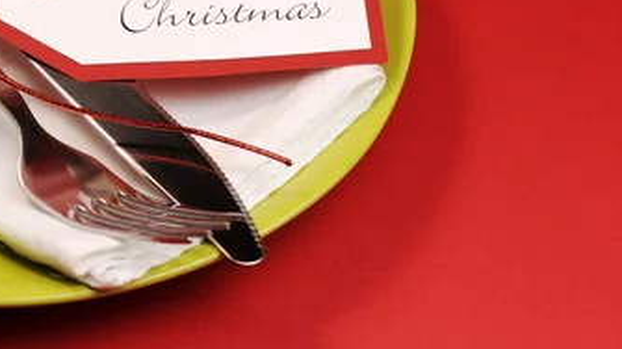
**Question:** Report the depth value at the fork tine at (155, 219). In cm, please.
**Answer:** 61.4

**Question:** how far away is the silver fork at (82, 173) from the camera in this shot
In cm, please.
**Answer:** 63.4

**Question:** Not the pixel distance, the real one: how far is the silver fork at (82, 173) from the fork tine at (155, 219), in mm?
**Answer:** 33

